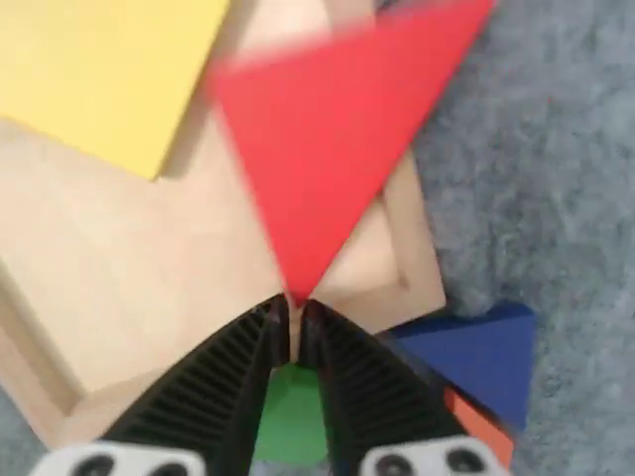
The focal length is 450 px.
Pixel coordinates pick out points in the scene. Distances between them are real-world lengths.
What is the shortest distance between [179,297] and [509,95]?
0.383 ft

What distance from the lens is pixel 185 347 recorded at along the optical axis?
13.9 cm

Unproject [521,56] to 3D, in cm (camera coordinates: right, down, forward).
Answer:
(6.2, -5.3, 13.4)

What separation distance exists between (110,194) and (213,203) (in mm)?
27

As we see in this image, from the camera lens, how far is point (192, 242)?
13.0cm

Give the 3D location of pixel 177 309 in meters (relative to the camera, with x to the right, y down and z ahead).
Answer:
(-0.040, 0.023, 0.135)

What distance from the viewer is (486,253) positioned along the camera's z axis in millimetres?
152

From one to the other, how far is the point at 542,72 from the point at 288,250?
94 mm

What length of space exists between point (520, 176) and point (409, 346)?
2.61 inches

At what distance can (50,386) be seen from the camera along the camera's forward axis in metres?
0.13

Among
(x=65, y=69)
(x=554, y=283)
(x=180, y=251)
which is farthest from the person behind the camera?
(x=554, y=283)

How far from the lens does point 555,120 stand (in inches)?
5.65

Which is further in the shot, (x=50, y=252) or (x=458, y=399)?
(x=458, y=399)

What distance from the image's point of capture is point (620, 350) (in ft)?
0.60

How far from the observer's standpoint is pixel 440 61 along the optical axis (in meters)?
0.12

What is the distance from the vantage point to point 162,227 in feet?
0.42

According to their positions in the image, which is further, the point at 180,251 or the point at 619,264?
the point at 619,264

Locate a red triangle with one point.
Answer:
[332,130]
